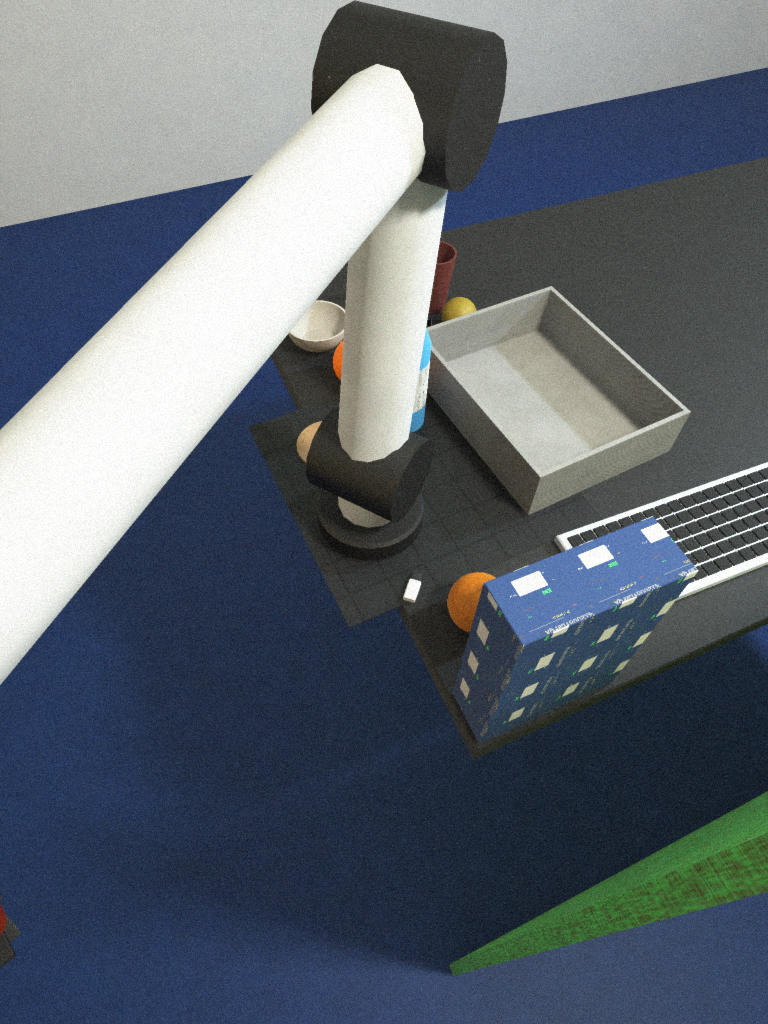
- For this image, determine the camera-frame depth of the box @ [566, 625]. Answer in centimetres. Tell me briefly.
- The box @ [566, 625] appears at a camera distance of 51.5 centimeters.
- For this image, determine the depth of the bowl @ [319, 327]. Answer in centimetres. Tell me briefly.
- The bowl @ [319, 327] appears at a camera distance of 108.4 centimeters.
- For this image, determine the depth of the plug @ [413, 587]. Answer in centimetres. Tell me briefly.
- The plug @ [413, 587] appears at a camera distance of 79.8 centimeters.
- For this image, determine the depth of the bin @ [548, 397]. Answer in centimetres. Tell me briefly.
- The bin @ [548, 397] appears at a camera distance of 100.3 centimeters.
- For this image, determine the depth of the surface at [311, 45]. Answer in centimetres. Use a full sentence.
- The surface at [311, 45] appears at a camera distance of 288.4 centimeters.
